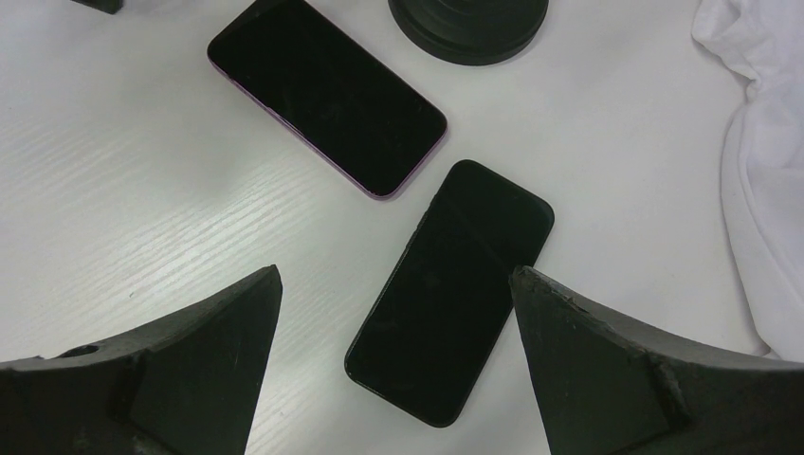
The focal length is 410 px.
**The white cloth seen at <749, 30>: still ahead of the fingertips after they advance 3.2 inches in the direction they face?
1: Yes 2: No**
1

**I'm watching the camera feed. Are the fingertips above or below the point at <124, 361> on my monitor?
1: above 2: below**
1

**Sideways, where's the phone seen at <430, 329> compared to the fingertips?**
0.7 inches right

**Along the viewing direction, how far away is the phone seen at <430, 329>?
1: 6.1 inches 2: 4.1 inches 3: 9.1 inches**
3

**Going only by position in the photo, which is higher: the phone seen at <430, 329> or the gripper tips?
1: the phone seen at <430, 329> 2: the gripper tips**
2

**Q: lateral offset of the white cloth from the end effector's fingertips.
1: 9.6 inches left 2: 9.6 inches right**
2

